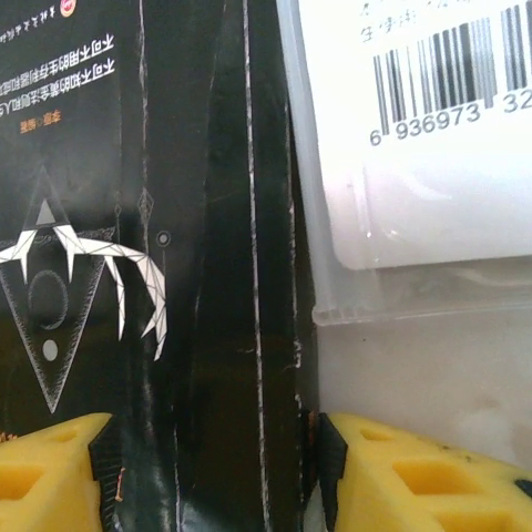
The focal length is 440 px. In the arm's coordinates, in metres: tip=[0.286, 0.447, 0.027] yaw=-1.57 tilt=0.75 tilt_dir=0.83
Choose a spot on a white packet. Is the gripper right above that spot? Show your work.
White packet: pixel (437, 110)
Going straight down, the gripper lands at: (218, 435)
Gap right in the image ≈ 0.043 m
Gap up in the image ≈ 0.060 m
Image right, in the arm's axes = (cos(yaw), sin(yaw)) = (cos(-1.57), sin(-1.57)) = (0.001, -1.000)
Image up, in the arm's axes = (-sin(yaw), cos(yaw)) = (1.000, 0.001)
Move = gap right × image right + gap up × image up = 0.043 × (0.001, -1.000) + 0.060 × (1.000, 0.001) = (0.060, -0.043) m
New position = tip + move = (0.286, 0.447) + (0.060, -0.043) = (0.346, 0.404) m
Length of the move = √(0.060² + (-0.043)²) = 0.074 m
Lined up (within 0.02 m)? 0.074 ≥ 0.02, so no
